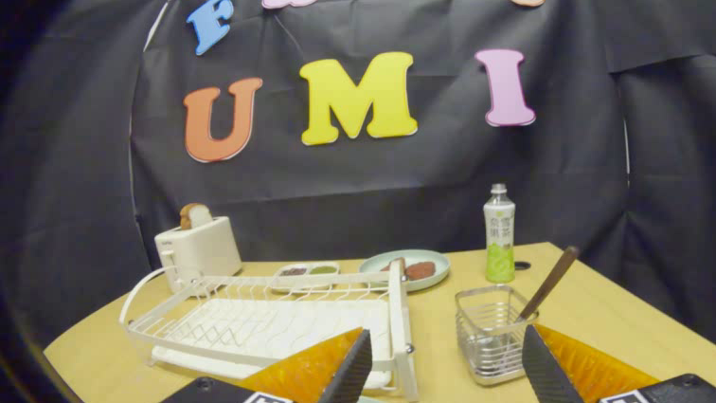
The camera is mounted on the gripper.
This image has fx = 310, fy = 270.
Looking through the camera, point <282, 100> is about 90 cm away.
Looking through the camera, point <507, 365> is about 26 cm away.
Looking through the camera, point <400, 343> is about 27 cm away.
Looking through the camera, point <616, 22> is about 58 cm away.
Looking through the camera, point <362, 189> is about 89 cm away.
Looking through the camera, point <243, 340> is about 41 cm away.
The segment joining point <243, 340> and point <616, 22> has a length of 142 cm.
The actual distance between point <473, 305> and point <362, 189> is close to 58 cm.
